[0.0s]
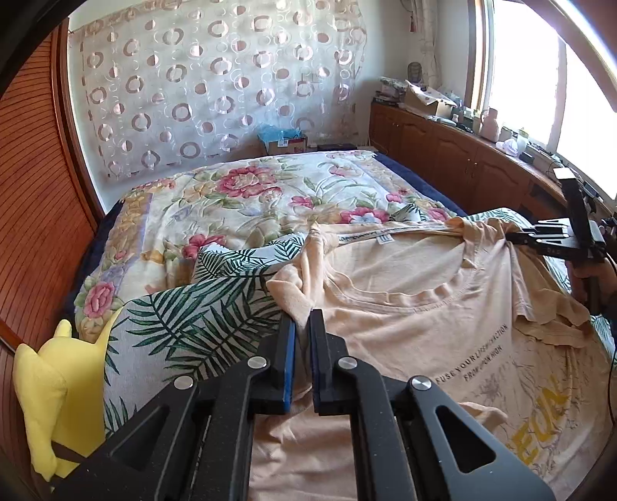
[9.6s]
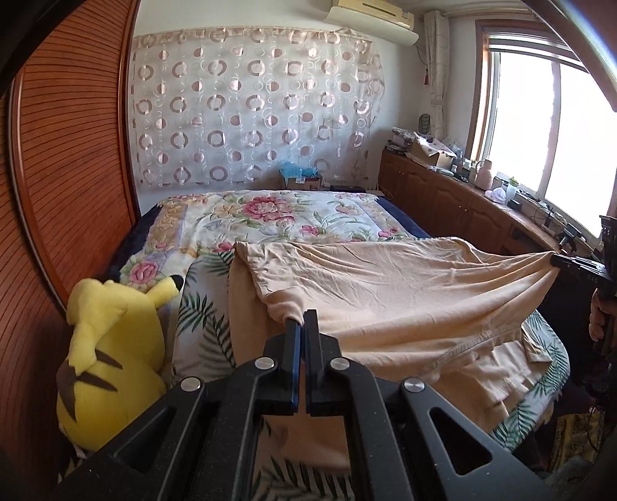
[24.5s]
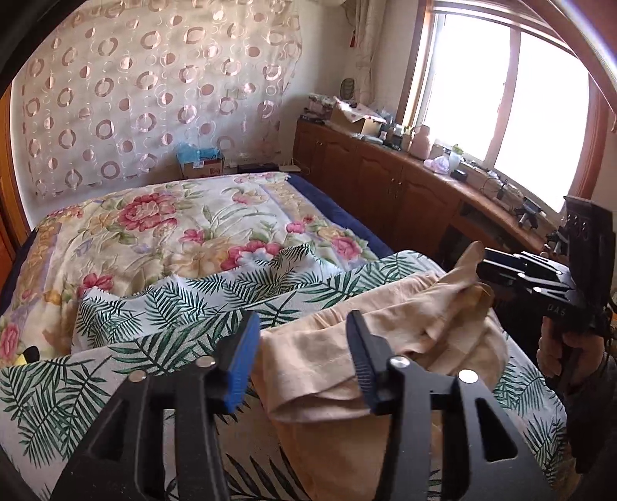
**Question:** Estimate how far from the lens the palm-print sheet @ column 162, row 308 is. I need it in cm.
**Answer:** approx. 43.7 centimeters

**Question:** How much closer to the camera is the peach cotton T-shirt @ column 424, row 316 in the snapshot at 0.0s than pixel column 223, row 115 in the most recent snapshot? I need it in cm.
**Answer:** 125.6 centimeters

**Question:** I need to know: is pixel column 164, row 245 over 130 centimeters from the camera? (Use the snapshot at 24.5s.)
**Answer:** no

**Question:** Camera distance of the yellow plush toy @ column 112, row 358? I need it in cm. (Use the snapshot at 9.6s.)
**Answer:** approx. 28.4 centimeters

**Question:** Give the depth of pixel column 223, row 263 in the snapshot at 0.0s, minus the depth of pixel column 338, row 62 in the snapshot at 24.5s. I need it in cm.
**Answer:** -106.1 centimeters

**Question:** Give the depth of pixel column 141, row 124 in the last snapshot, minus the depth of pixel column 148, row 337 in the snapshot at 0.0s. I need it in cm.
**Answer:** 96.8 centimeters

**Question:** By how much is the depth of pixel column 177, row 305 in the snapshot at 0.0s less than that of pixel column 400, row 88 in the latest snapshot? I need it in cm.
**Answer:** 112.7 centimeters

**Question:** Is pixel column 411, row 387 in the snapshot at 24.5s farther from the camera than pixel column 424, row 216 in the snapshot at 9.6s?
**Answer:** no

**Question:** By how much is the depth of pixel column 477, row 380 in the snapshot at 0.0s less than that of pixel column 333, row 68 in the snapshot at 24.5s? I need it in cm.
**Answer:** 144.8 centimeters

